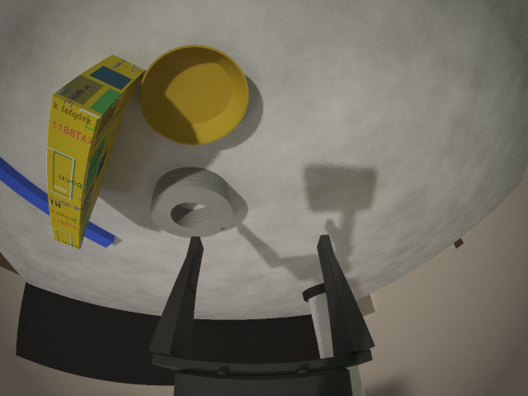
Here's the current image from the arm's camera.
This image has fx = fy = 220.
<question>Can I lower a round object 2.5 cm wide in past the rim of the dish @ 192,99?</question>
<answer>Yep.</answer>
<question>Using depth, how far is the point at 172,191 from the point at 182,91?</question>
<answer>6.5 cm.</answer>
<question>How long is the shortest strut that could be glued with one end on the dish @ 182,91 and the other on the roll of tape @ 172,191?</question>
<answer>2.9 cm.</answer>
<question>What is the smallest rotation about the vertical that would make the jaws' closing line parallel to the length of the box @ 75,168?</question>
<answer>49°.</answer>
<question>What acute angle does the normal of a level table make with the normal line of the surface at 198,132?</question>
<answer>55°.</answer>
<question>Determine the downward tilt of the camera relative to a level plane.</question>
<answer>40°.</answer>
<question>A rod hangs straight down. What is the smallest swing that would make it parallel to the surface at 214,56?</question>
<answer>35°.</answer>
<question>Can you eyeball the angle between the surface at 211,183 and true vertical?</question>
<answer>0°.</answer>
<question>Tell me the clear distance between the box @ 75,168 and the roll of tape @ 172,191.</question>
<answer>4.1 cm.</answer>
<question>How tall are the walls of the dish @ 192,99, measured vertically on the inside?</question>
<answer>1.1 cm.</answer>
